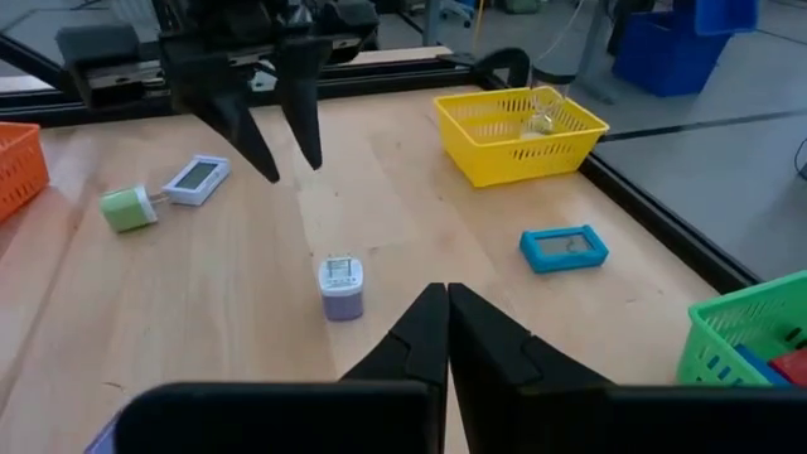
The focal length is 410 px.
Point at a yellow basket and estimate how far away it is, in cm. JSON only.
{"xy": [483, 117], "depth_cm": 47.2}
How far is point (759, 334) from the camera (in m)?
0.273
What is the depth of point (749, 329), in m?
0.266
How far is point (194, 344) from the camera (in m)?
0.271
